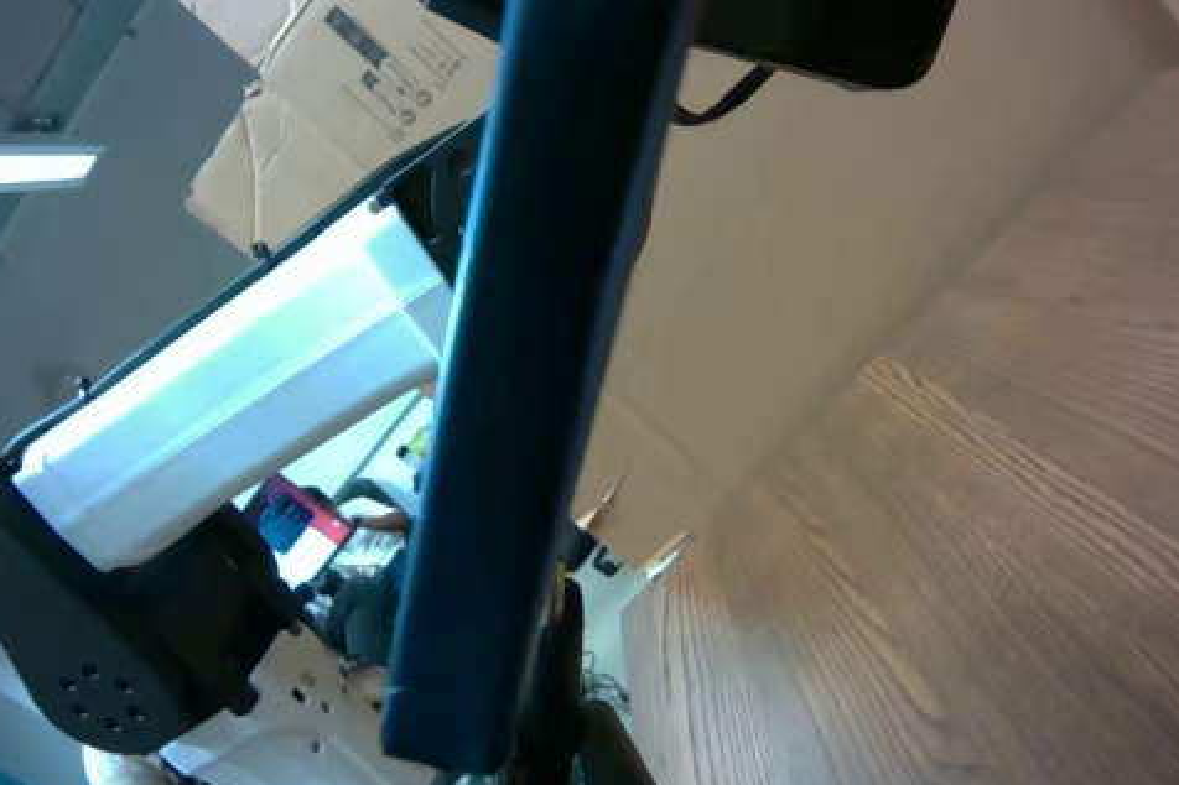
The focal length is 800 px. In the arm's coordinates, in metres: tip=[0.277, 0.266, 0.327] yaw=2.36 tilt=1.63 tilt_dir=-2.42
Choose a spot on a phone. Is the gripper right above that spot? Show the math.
Phone: at (853, 40)
Where the gripper would land: below the image
Offset right in the image ≈ 0.093 m
Offset up in the image ≈ 0.068 m
Image right, in the arm's axes = (cos(yaw), sin(yaw)) = (cos(2.36), sin(2.36)) = (-0.710, 0.704)
Image up, in the arm's axes = (-sin(yaw), cos(yaw)) = (-0.704, -0.710)
Move = offset right · image right + offset up · image up = 0.093 · (-0.710, 0.704) + 0.068 · (-0.704, -0.710) = (-0.114, 0.017) m
New position = tip + move = (0.277, 0.266) + (-0.114, 0.017) = (0.163, 0.283) m
Length of the move = √((-0.114)² + 0.017²) = 0.115 m
Lined up (within 0.02 m)? 0.115 ≥ 0.02, so no
